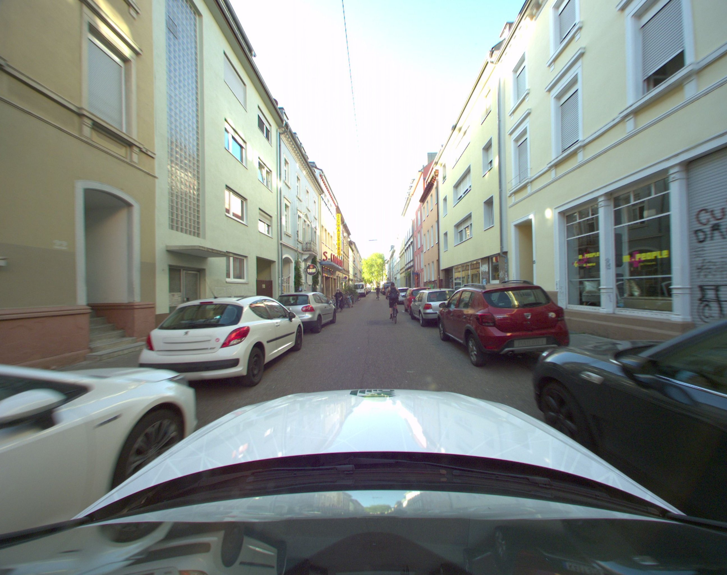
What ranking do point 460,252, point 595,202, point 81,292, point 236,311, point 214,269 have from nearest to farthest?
point 236,311
point 81,292
point 595,202
point 214,269
point 460,252

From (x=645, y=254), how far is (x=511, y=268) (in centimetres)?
545

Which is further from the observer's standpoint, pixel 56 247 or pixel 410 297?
pixel 410 297

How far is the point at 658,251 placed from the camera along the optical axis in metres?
5.75

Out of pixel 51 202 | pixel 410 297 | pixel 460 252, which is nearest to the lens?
pixel 51 202

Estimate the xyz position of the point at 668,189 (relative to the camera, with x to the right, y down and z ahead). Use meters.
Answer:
(5.94, -1.88, 5.39)

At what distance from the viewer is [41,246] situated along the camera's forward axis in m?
5.02

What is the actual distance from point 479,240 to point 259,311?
1276 centimetres

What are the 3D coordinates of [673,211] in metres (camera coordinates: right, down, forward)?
(5.97, -1.43, 5.33)

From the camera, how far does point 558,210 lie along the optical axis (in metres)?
8.57

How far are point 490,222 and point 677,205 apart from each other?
869 cm

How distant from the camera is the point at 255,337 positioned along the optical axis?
4461mm

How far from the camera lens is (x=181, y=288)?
892 cm

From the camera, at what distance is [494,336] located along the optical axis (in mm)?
4885

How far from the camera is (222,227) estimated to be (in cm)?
1102

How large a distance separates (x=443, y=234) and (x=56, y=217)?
67.9 ft

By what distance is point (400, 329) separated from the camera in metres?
9.99

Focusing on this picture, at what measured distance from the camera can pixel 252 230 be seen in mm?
13732

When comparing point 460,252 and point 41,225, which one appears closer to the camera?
point 41,225

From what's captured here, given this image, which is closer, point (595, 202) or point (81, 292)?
point (81, 292)

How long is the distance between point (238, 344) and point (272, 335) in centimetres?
106

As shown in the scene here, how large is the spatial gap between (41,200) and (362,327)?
28.3 ft

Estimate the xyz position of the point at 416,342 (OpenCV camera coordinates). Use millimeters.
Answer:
(1353, 1557, 7640)
